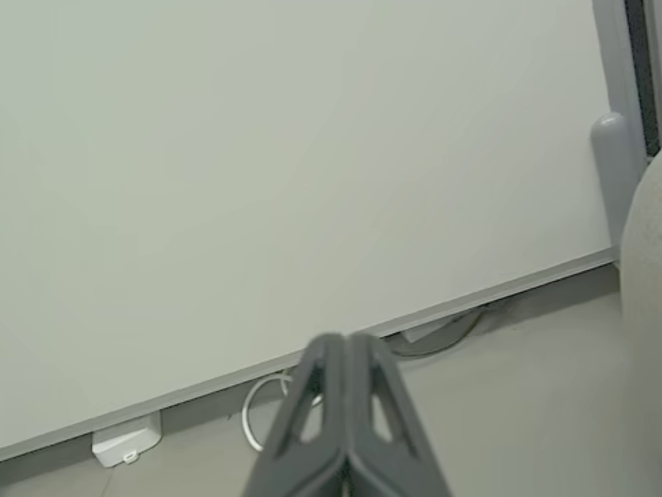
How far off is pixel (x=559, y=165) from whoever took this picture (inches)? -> 28.9
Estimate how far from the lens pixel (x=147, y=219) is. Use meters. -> 0.761
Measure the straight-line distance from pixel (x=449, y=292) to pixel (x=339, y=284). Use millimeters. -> 134
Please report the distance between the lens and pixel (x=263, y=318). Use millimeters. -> 826
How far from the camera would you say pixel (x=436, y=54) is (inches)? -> 26.7
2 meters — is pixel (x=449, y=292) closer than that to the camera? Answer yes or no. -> yes
